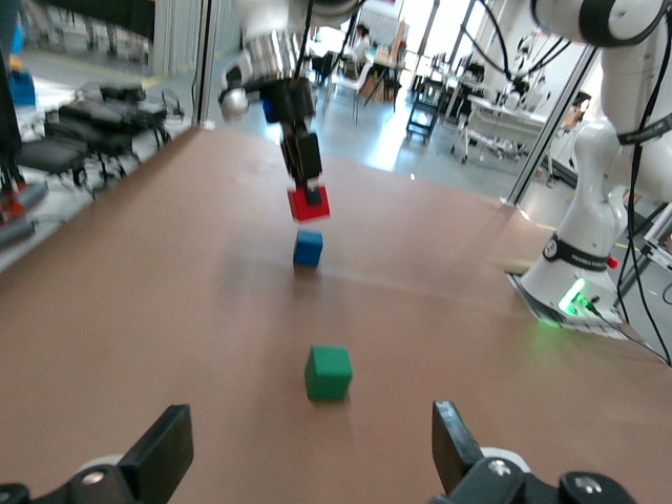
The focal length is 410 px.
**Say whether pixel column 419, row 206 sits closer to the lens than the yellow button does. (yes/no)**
I don't see a yellow button.

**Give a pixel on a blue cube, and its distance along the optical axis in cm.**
column 307, row 247, 80.2 centimeters

